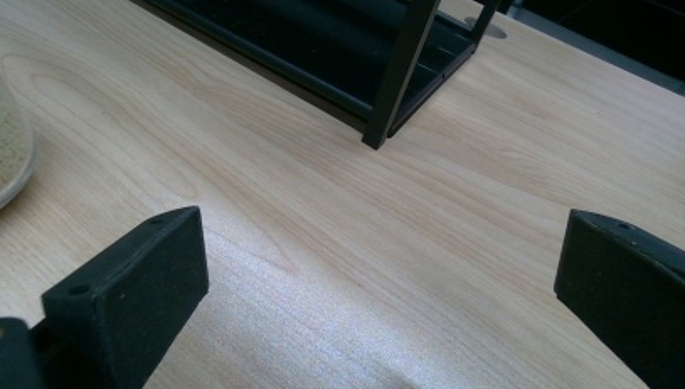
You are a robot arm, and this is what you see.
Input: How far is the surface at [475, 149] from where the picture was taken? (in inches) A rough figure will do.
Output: 8 inches
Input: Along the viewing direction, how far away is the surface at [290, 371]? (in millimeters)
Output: 105 millimeters
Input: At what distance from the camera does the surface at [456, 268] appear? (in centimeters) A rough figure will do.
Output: 15 centimeters
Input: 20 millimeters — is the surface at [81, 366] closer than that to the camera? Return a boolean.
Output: false
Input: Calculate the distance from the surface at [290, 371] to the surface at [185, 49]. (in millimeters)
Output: 186 millimeters
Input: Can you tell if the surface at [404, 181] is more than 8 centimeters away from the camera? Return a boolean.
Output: true
